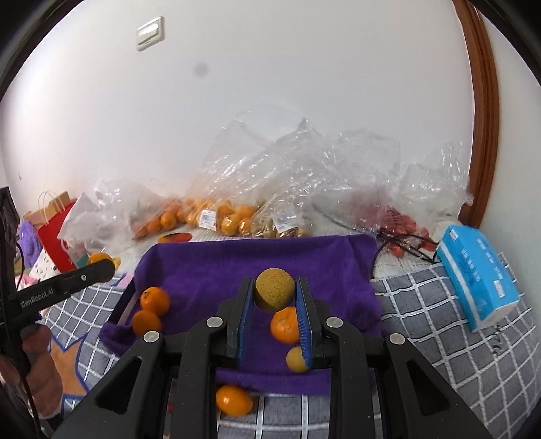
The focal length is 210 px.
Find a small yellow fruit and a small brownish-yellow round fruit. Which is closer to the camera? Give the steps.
Small yellow fruit: pixel (297, 360), depth ≈ 16.9 cm
Small brownish-yellow round fruit: pixel (274, 294), depth ≈ 10.8 cm
Depths: 10.8 < 16.9
Closer: small brownish-yellow round fruit
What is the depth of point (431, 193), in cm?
31.7
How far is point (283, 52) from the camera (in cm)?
29.8
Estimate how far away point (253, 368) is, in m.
0.182
